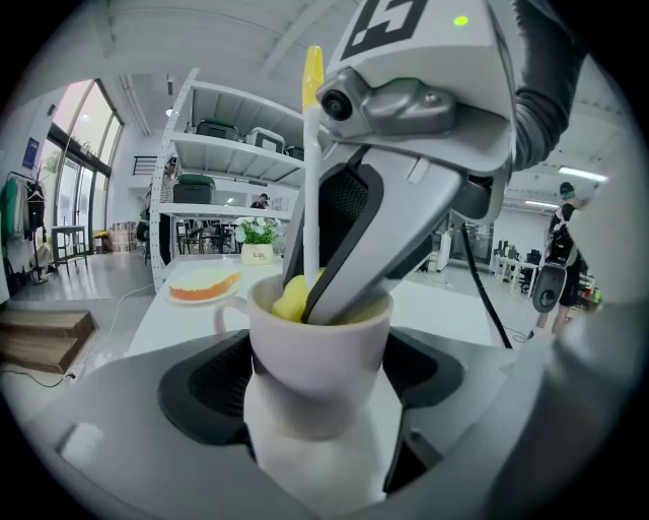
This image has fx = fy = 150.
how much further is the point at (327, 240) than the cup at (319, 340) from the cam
The point at (327, 240) sits 8.9 cm further back.
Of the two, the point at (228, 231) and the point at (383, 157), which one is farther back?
The point at (228, 231) is further.
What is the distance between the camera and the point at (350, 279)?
Roughly 8.1 cm.
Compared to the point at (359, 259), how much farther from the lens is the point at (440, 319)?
Roughly 13.3 cm farther from the camera.
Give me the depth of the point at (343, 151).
10.2 cm.
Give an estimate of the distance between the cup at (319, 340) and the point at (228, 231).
Around 496.6 cm.
